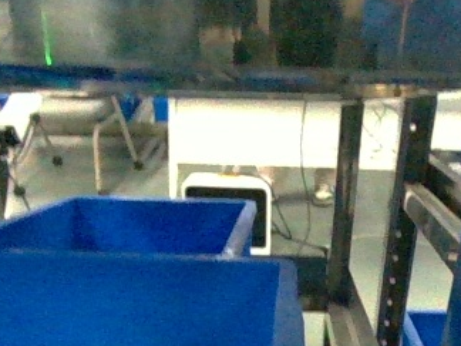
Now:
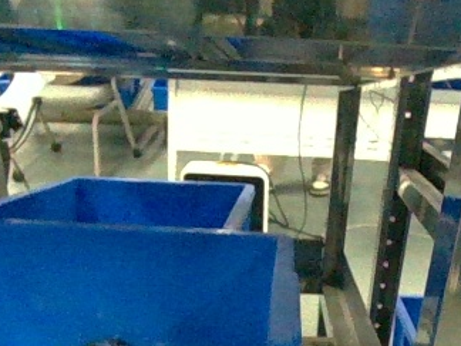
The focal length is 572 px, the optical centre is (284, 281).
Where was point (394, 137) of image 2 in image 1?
[399, 150]
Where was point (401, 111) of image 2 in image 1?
[406, 124]
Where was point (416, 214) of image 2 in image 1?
[421, 228]
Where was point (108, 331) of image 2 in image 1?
out of view
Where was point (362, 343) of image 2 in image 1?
out of view
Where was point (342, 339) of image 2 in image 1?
out of view
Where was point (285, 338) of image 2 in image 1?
out of view
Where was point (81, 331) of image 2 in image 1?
out of view
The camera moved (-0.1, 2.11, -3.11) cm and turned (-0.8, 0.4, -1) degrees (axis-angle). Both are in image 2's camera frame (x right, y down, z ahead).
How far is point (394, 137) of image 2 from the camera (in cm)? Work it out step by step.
Match in image 1: (399, 150)
Lens distortion: small
Corrected for the turn = (399, 150) rotated by (0.8, -0.4, 1) degrees = (398, 144)
Parallax in y = 144 - 137 = 7 px, too small to triangulate
Depth ≈ 93.5 cm
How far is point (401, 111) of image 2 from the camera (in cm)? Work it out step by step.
Match in image 1: (406, 124)
Lens distortion: small
Corrected for the turn = (406, 124) rotated by (0.8, -0.4, 1) degrees = (405, 118)
Parallax in y = 118 - 111 = 7 px, too small to triangulate
Depth ≈ 90.7 cm
